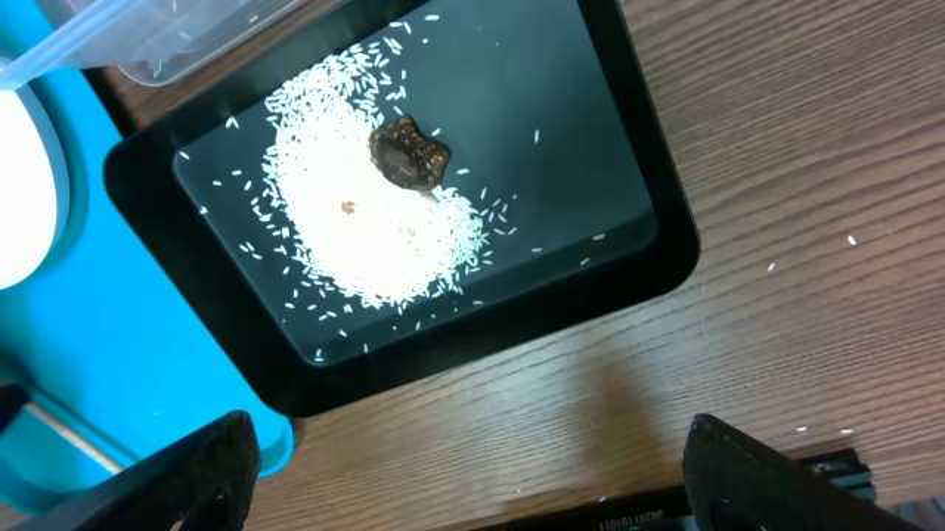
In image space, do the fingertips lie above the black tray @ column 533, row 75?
No.

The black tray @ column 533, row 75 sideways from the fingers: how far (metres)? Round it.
It comes to 0.03 m right.

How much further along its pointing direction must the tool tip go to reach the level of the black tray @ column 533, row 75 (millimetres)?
191 mm from the fingertips.

